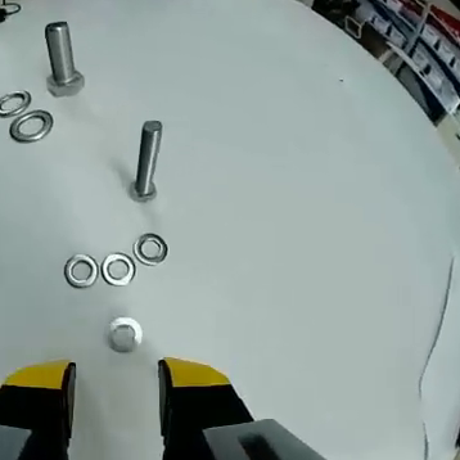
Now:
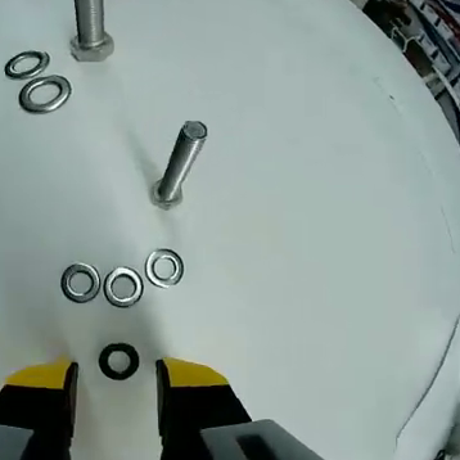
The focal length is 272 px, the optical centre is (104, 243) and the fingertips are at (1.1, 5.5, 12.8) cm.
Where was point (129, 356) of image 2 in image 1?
[130, 328]
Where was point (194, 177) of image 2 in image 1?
[165, 172]
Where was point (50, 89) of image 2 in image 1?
[35, 122]
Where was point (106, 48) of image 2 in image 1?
[78, 82]
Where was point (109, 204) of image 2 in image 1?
[96, 205]
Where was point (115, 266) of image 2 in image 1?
[107, 253]
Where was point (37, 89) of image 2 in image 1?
[24, 123]
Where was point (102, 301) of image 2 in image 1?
[101, 283]
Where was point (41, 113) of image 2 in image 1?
[30, 142]
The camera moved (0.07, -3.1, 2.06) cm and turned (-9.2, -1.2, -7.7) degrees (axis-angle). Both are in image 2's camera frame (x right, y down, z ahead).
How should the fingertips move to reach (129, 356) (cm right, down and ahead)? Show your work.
In image 1: (130, 328)
Lens distortion: small
Corrected for the turn = (130, 328) rotated by (9.2, 1.2, 7.7) degrees = (126, 285)
Shift in y = 285 - 356 = -71 px
Pixels from centre = 285 - 243 = 42 px
Depth = (focal length * move down - pixels from centre * move ahead) / shift = (272 * (-3.1) - 42 * 2.06) / (-71) = (-843.2 - 86.52) / (-71) = -929.72 / (-71) = 13.1 cm
Right of the camera ≈ 1.3 cm
Down from the camera ≈ 5.8 cm
From the fingertips = (right, down, depth) - fingertips = (1.3, 5.8, 13.1) - (1.1, 5.5, 12.8) = (0.2, 0.3, 0.3) cm
If I closed now, would that point be between the fingertips? yes
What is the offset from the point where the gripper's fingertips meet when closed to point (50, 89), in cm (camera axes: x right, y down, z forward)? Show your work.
In image 1: (35, 122)
Lens distortion: too large to triangulate
Depth by eye ≈ 16.7 cm
Right of the camera ≈ -3.8 cm
Down from the camera ≈ -10.9 cm
From the fingertips = (right, down, depth) - fingertips = (-3.8, -10.9, 16.7) - (1.1, 5.5, 12.8) = (-4.9, -16.4, 3.9) cm
If I closed now, would that point be between the fingertips? no
